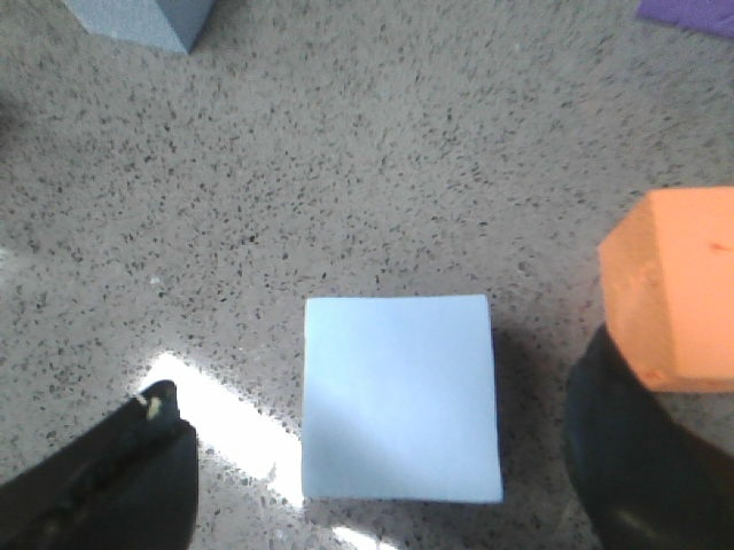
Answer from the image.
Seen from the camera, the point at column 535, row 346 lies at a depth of 23cm.
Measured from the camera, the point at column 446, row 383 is 17cm away.
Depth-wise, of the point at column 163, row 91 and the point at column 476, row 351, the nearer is the point at column 476, row 351.
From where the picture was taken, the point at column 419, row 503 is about 22cm away.
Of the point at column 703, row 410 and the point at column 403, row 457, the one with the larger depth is the point at column 703, row 410.
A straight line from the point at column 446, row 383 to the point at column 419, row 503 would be 7cm long.
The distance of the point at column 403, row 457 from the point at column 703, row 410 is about 13cm.
